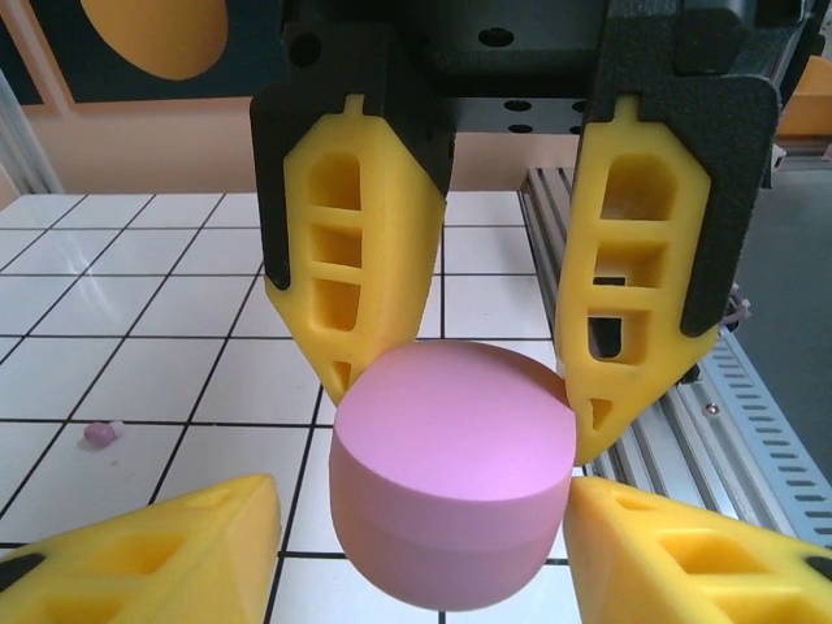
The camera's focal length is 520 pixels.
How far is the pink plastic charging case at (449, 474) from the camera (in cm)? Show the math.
True span ≈ 3.7 cm
Opposite edges: (330, 455), (566, 494)
Span in the image = √((566 − 330)² + (494 − 455)²) = 239 px
Depth = focal length × true span ÷ span in the image = 520 × 3.7 ÷ 239 = 8.1 cm
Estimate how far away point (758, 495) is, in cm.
33.8
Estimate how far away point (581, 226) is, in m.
0.084
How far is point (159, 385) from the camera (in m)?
0.433
